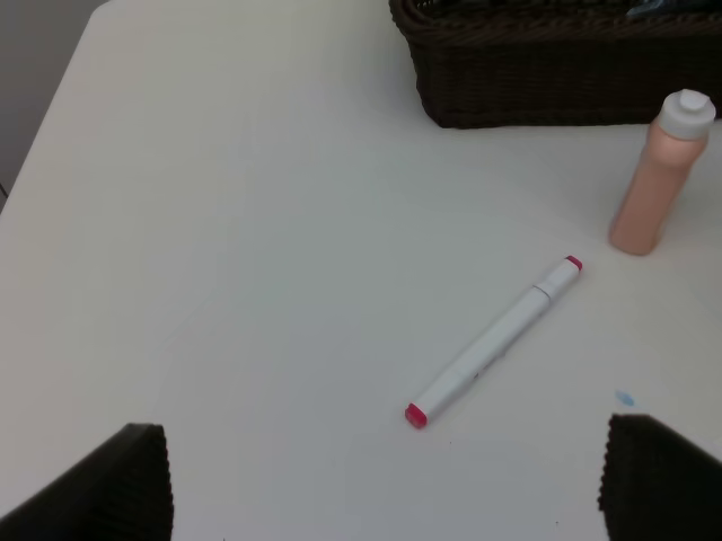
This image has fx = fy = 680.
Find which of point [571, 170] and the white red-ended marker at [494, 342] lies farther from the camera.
point [571, 170]

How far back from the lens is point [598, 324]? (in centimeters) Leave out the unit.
40.0

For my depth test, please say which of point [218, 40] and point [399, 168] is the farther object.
point [218, 40]

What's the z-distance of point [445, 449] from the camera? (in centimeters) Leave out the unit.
35.6

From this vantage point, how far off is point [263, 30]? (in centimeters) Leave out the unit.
60.4

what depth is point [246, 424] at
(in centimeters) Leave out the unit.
37.0

